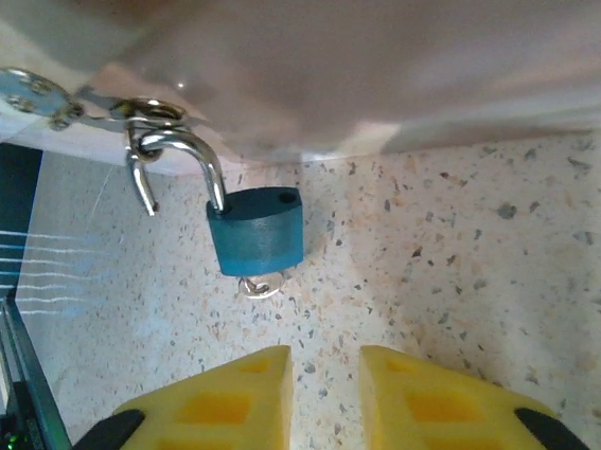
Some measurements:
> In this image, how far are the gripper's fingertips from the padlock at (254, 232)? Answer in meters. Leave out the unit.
0.037
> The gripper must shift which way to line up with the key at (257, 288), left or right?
left
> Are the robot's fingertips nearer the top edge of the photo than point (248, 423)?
yes
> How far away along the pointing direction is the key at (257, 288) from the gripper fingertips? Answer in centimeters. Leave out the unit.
4.9
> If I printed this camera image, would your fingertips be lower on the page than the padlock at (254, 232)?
yes
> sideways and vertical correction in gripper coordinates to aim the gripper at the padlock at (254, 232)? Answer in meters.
0.018 left / 0.021 up
